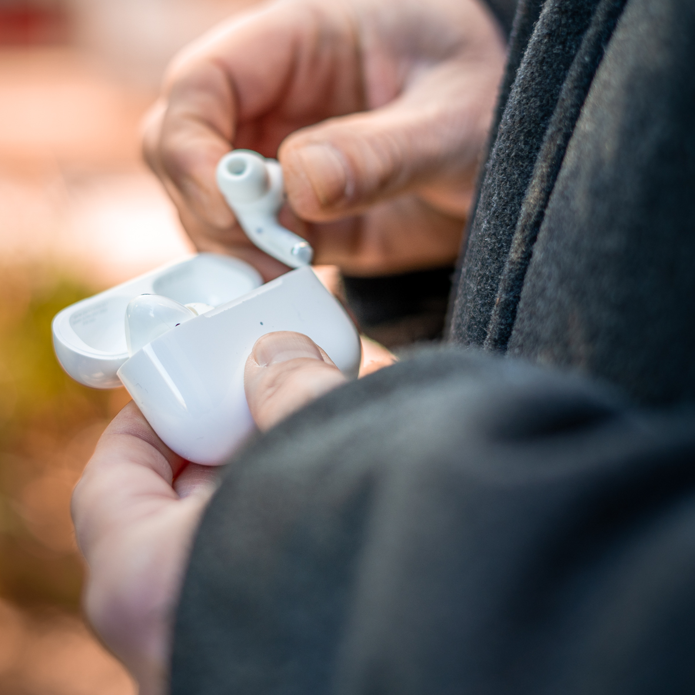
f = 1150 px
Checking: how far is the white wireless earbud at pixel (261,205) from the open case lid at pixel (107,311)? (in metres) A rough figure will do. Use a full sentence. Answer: The 3D distance between the white wireless earbud at pixel (261,205) and the open case lid at pixel (107,311) comes to 0.04 metres.
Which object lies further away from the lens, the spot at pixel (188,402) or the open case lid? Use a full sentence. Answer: Depth comparison of the spot at pixel (188,402) and the open case lid: the farther is the open case lid.
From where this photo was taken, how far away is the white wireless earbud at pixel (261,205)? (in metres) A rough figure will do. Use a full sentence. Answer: The white wireless earbud at pixel (261,205) has a depth from the camera of 0.26 metres.
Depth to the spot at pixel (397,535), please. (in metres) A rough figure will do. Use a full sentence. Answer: From the viewpoint of this photo, the spot at pixel (397,535) is 0.15 metres away.
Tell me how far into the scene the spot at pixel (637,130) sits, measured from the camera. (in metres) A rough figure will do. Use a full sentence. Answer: The estimated depth of the spot at pixel (637,130) from the camera is 0.15 metres.
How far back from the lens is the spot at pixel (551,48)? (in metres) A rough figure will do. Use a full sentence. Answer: Relative to the camera, the spot at pixel (551,48) sits at a depth of 0.18 metres.
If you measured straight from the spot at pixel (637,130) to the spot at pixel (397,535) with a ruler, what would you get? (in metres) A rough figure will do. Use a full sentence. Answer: The Euclidean distance from the spot at pixel (637,130) to the spot at pixel (397,535) measures 0.06 metres.
